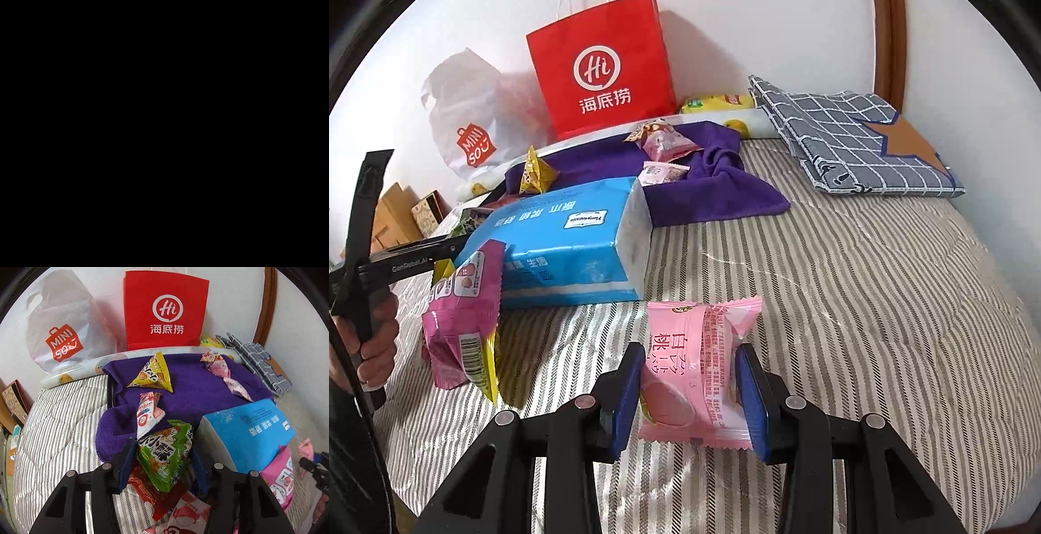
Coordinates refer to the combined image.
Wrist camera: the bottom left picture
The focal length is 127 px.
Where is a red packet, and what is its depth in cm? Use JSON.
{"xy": [143, 487], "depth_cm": 10.3}
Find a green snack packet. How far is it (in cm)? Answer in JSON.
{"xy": [164, 452], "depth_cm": 9.9}
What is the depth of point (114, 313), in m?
0.302
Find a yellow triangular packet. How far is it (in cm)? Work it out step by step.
Location: (153, 375)
Edge pixels: (150, 388), (154, 355)
Span in the image = √((154 - 150)² + (388 - 355)²) = 33 px
Physical span ≈ 6.0 cm
Depth = focal length · physical span / span in the image = 127 · 6.0 / 33 = 23.1 cm
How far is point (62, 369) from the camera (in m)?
0.238
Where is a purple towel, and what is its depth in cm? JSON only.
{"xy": [195, 390], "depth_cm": 24.5}
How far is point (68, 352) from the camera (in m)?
0.227
